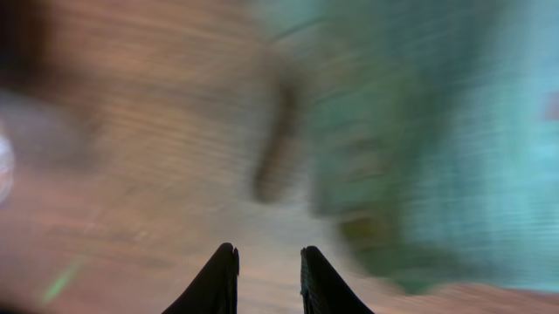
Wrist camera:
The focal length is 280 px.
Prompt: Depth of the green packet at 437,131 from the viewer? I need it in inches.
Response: About 2.9in from the camera.

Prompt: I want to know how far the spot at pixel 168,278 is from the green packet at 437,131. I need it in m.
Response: It's about 0.155m.

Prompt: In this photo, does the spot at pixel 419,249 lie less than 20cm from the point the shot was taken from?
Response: yes

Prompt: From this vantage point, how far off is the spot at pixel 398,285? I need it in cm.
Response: 11.7cm from the camera.

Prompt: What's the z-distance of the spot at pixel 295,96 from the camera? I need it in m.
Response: I'd estimate 0.078m.

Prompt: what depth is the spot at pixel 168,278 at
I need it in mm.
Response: The spot at pixel 168,278 sits about 160mm away.

